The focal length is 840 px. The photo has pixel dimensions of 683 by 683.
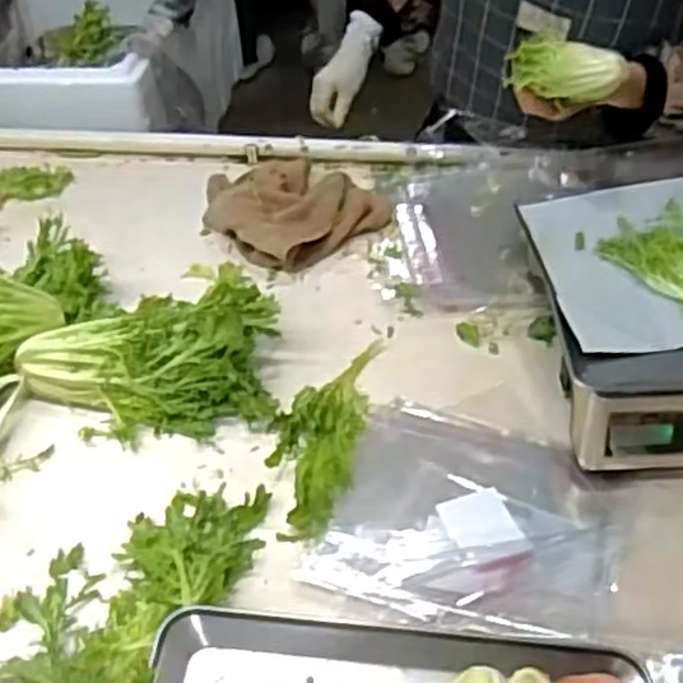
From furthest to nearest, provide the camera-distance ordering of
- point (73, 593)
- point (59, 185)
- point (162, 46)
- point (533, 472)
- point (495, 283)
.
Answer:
1. point (162, 46)
2. point (59, 185)
3. point (495, 283)
4. point (533, 472)
5. point (73, 593)

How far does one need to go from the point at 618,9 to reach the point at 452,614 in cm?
71.0

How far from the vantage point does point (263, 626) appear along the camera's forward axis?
1.844 ft

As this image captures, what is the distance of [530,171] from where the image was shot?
108.5 centimetres

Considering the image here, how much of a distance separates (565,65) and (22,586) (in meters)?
0.683

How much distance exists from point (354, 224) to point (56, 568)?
1.698ft

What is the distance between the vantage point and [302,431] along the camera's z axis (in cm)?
79.3

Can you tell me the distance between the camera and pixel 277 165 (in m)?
1.072

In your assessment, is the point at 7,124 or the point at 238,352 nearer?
the point at 238,352

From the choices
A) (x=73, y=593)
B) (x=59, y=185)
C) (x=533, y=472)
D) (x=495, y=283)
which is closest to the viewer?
(x=73, y=593)

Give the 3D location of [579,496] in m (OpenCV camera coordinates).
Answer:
(0.220, 0.143, 0.754)

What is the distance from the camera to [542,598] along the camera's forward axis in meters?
0.670

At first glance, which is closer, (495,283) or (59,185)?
(495,283)

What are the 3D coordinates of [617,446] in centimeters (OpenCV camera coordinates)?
(24.8, 9.5, 73.5)

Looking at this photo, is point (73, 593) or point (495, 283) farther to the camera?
point (495, 283)

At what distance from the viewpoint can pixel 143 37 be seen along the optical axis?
1.239 meters

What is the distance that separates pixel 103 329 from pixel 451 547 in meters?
0.406

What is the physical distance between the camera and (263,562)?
28.33 inches

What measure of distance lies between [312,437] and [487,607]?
0.229 metres

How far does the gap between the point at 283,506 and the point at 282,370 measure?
0.548 feet

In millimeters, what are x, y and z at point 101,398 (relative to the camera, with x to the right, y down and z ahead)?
(-233, 57, 822)

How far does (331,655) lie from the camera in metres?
0.566

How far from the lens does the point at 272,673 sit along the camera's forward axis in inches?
21.39
